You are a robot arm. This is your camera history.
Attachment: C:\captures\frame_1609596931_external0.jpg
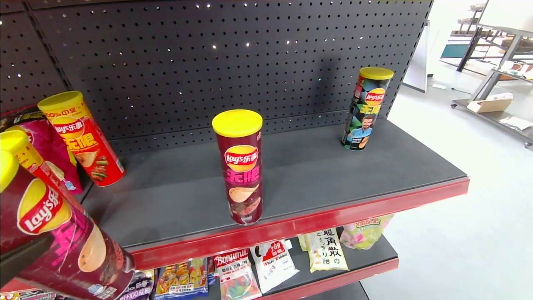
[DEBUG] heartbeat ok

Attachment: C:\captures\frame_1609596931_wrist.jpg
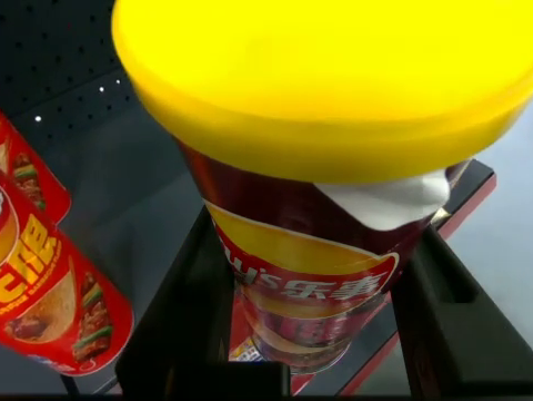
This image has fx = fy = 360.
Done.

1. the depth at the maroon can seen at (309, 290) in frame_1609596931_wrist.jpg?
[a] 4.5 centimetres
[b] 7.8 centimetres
b
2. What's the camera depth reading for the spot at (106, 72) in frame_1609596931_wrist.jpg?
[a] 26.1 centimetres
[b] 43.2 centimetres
b
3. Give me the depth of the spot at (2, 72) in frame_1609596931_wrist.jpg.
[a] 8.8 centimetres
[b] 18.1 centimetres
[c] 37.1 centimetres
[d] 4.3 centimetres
c
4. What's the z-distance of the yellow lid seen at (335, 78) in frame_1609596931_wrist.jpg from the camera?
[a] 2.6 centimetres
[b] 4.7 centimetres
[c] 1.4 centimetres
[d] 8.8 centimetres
b
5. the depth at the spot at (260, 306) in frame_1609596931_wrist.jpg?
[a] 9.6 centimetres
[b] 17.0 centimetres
a
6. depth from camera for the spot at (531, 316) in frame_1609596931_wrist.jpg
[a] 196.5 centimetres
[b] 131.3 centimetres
b
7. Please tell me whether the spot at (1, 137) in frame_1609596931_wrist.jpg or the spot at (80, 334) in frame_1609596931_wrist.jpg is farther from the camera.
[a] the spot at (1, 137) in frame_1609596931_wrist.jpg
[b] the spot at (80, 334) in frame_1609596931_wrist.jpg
a
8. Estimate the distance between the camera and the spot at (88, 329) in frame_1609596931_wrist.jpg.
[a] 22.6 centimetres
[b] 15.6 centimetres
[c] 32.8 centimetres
a
